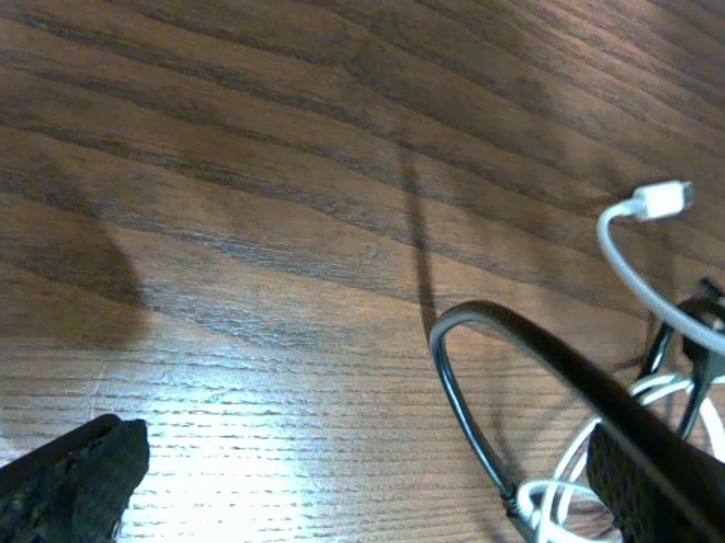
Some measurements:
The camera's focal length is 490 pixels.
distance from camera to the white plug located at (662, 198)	15.5 cm.
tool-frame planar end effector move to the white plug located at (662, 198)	9.3 cm right and 2.5 cm up.
